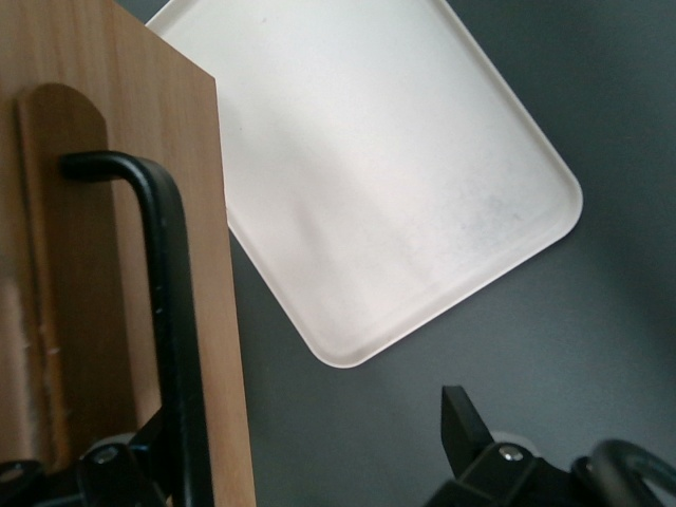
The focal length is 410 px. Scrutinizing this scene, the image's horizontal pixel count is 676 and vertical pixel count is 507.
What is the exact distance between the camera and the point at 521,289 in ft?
1.147

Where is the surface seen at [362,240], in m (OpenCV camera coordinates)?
(0.018, -0.012, 0.374)

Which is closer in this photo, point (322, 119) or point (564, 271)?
point (564, 271)

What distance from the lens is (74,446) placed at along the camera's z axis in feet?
0.398

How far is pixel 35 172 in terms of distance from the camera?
120 millimetres

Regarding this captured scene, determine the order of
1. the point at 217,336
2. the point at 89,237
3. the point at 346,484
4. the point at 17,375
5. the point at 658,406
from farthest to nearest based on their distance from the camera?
the point at 346,484
the point at 658,406
the point at 217,336
the point at 89,237
the point at 17,375

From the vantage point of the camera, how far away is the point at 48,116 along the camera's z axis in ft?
0.412

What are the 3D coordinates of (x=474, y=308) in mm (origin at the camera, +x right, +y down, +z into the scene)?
(116, 49, 359)

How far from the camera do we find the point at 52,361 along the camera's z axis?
0.117 meters

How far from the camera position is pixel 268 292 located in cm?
39.7

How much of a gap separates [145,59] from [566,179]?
0.314 meters

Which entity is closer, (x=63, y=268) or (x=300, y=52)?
(x=63, y=268)

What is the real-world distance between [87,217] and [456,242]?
0.289 metres

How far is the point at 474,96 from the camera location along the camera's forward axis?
34.4 cm

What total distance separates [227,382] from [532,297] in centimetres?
26.5

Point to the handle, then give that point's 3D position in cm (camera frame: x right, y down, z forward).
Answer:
[170, 317], at (-4.8, 1.8, 11.2)

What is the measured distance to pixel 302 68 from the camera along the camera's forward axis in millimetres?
372

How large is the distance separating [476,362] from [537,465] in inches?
11.17
